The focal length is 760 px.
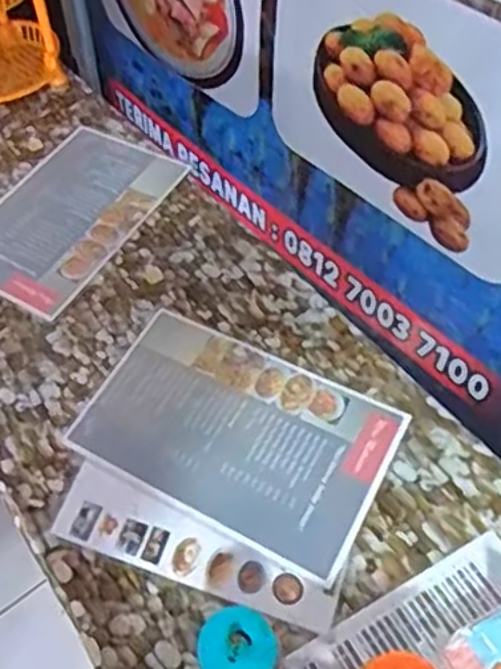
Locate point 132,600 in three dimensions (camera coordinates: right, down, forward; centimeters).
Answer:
(-11.7, 25.9, 75.2)

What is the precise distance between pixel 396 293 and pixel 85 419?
0.798 meters

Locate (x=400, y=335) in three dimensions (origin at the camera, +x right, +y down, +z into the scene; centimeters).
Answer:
(29.7, 0.1, 156.4)

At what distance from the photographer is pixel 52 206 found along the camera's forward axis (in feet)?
3.559

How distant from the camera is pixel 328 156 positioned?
1460mm

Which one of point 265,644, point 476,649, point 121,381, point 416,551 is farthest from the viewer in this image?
point 121,381

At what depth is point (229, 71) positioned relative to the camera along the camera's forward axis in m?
1.522

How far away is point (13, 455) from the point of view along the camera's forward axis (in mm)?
847

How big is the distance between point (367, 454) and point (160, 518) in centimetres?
23.2

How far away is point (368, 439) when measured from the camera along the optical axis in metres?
0.851

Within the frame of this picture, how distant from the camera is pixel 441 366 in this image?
4.946 ft

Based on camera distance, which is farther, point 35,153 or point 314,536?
point 35,153

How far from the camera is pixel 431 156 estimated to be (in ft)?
4.039

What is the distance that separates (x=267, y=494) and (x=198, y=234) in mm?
383

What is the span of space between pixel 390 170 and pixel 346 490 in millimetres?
699

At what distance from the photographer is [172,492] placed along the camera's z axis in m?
0.822

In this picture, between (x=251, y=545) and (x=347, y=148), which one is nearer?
(x=251, y=545)

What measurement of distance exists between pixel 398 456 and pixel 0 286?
0.552 m

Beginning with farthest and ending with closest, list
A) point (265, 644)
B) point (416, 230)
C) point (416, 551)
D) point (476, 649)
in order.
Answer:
point (416, 230) > point (416, 551) > point (476, 649) > point (265, 644)

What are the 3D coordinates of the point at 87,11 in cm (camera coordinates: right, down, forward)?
(-41.6, -82.5, 186.8)

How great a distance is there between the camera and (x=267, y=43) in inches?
55.30

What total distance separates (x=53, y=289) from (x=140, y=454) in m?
0.275
